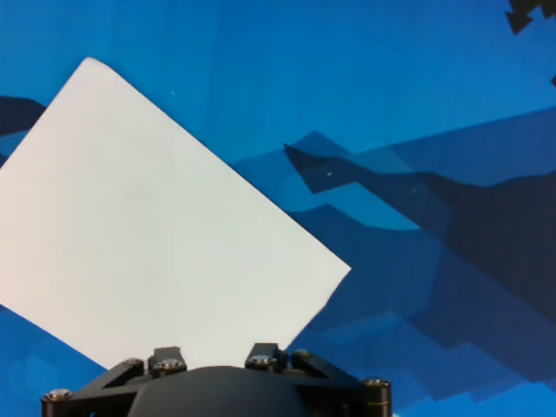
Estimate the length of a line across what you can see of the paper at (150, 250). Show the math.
True size ~ 21.0 cm
Opposite edges: (76, 347), (221, 160)
Apparent size = sqrt((221 - 76)**2 + (347 - 160)**2) = 237 px
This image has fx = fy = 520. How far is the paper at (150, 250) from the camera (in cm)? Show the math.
Depth = focal length * true size / apparent size = 520 * 21.0 / 237 = 46.1 cm
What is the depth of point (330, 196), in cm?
47.3
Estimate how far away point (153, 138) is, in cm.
43.3
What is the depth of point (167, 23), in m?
0.41
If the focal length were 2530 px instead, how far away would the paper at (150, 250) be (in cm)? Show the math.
Depth = focal length * true size / apparent size = 2530 * 21.0 / 237 = 224.2 cm
